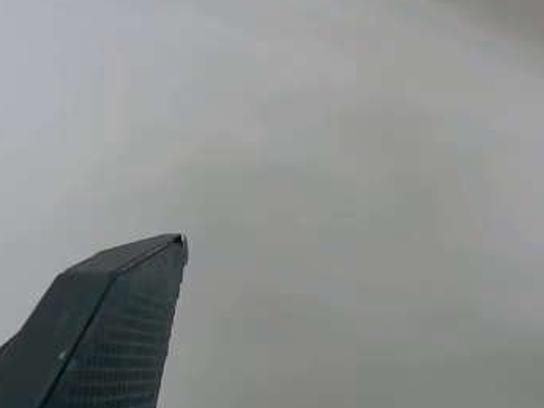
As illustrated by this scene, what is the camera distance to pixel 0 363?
66 mm

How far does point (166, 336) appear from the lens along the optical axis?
0.10 meters

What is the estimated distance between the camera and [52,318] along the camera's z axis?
0.07 metres

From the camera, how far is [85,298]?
0.239 feet
